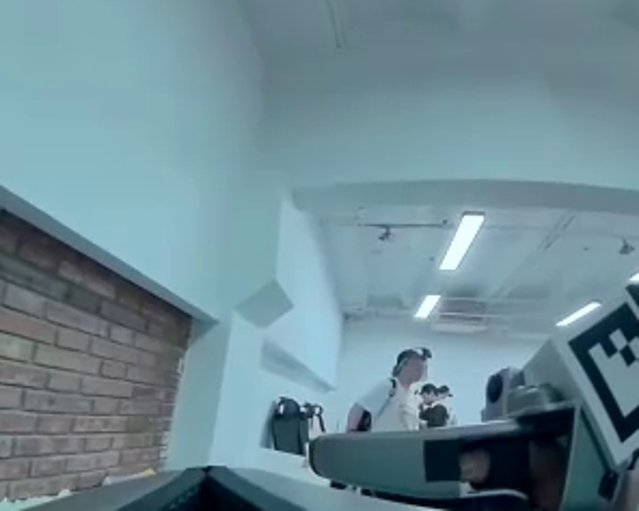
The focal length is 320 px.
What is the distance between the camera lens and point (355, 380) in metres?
5.797

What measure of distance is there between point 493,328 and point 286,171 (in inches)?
228.40

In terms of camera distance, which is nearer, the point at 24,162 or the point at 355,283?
the point at 24,162

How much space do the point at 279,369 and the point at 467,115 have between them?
2.253 metres

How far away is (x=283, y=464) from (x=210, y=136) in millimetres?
1819

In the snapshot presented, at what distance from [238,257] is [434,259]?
142.27 inches

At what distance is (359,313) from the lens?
6239 mm

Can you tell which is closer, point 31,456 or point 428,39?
point 31,456

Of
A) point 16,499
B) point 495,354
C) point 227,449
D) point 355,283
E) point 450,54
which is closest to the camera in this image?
point 16,499

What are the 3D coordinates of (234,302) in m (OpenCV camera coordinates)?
(-0.342, 0.193, 1.304)

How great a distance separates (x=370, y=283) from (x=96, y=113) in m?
4.856

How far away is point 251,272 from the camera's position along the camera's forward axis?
4.430ft

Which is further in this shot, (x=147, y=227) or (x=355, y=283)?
(x=355, y=283)

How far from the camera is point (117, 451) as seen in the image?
0.788m

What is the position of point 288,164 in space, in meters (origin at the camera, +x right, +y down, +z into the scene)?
(-0.145, -0.462, 1.683)

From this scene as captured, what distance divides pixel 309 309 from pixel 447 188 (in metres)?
1.924

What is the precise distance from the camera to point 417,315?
18.904 ft

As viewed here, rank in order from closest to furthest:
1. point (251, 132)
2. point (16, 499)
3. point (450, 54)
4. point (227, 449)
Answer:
1. point (16, 499)
2. point (227, 449)
3. point (251, 132)
4. point (450, 54)

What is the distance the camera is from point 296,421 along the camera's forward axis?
2.607 meters

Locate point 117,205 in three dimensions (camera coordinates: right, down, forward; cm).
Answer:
(-49.5, -14.3, 72.1)

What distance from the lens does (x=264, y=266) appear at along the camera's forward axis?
135.8cm

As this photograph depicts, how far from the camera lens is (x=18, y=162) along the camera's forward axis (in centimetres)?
43.6

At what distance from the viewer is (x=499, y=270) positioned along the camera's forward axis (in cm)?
471.5
